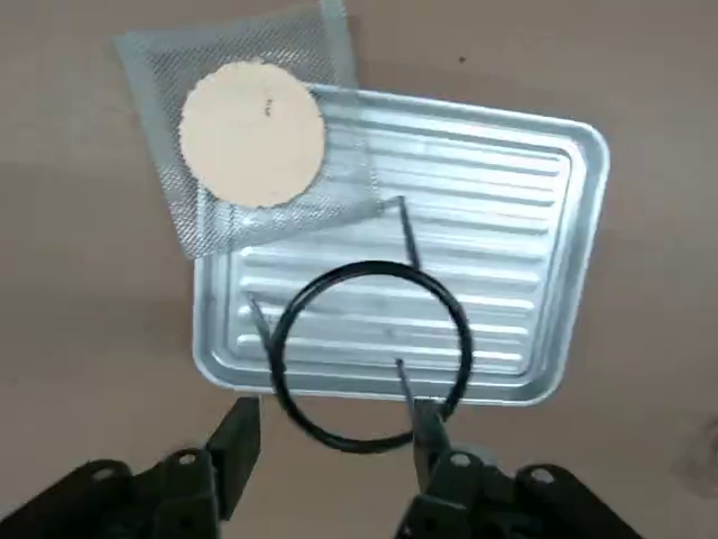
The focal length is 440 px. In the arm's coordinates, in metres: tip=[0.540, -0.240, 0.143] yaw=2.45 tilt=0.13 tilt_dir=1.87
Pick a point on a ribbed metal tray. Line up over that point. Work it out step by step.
Ribbed metal tray: pixel (502, 188)
Going straight down, the gripper lands at: (329, 308)
Offset right in the picture: about 0.118 m
Offset up in the picture: about 0.079 m
Picture right, in the arm's axes = (cos(yaw), sin(yaw)) = (cos(2.45), sin(2.45)) = (-0.770, 0.638)
Picture up, in the arm's axes = (-sin(yaw), cos(yaw)) = (-0.638, -0.770)
Move = offset right * picture right + offset up * picture up = 0.118 * (-0.770, 0.638) + 0.079 * (-0.638, -0.770) = (-0.141, 0.014) m
New position = tip + move = (0.540, -0.240) + (-0.141, 0.014) = (0.399, -0.226) m
Length of the move = sqrt((-0.141)^2 + 0.014^2) = 0.142 m
Lined up already (within 0.02 m)? 0.142 >= 0.02, so no
